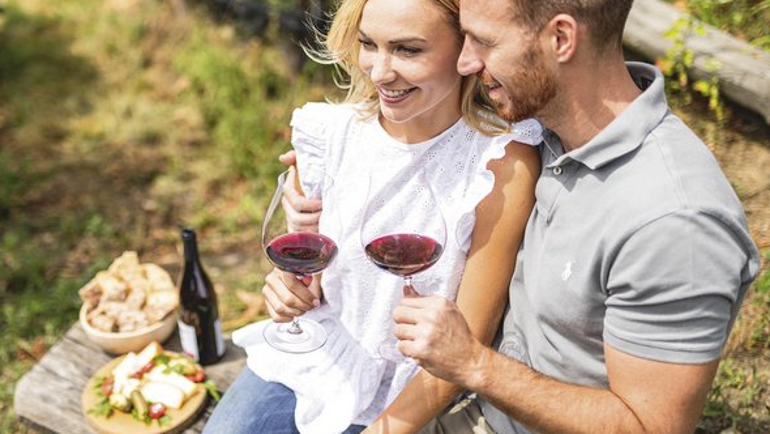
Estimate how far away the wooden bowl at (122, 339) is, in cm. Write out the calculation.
Edge pixels: (78, 324), (174, 330)
Physical span ≈ 39.0 cm
Span in pixels = √((174 − 78)² + (330 − 324)²) = 96 px
Focal length ≈ 760 px
Depth = focal length × physical span ÷ span in pixels = 760 × 39.0 ÷ 96 = 308.8 cm
